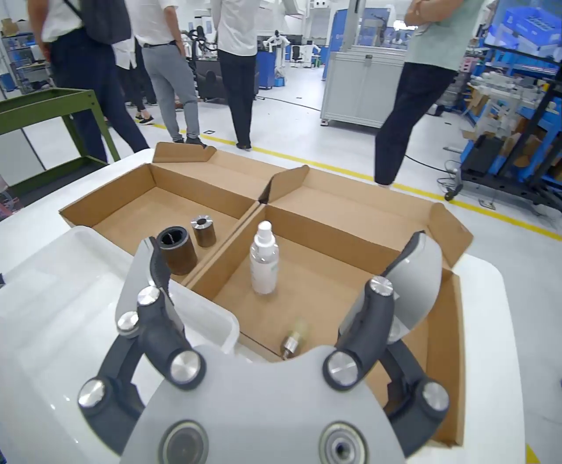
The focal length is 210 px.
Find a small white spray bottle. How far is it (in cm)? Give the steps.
Position in the image: (264, 250)
Opposite edges: (250, 257), (279, 257)
Span in the image = 279 - 250 = 29 px
Physical span ≈ 3.8 cm
Depth = focal length · physical span / span in the image = 210 · 3.8 / 29 = 27.5 cm
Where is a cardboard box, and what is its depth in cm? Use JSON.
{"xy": [338, 229], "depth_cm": 35.2}
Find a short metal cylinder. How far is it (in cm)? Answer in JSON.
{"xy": [203, 226], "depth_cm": 37.4}
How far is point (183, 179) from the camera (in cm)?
47.2
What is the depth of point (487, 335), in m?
0.29
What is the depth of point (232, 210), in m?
0.45
